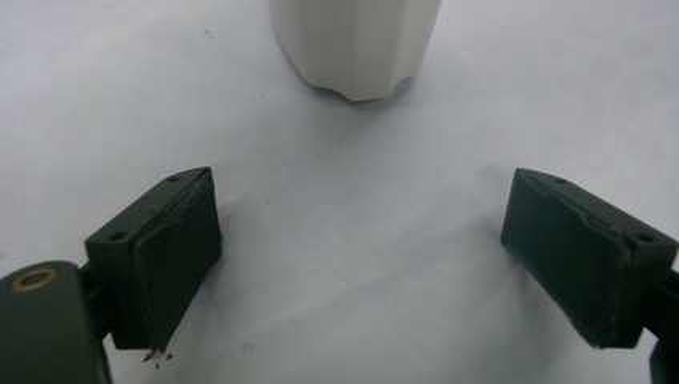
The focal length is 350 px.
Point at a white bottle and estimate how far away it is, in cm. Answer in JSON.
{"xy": [354, 42], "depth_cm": 9.6}
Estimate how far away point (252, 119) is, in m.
0.118
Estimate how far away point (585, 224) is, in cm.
6.5
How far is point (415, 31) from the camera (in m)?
0.101
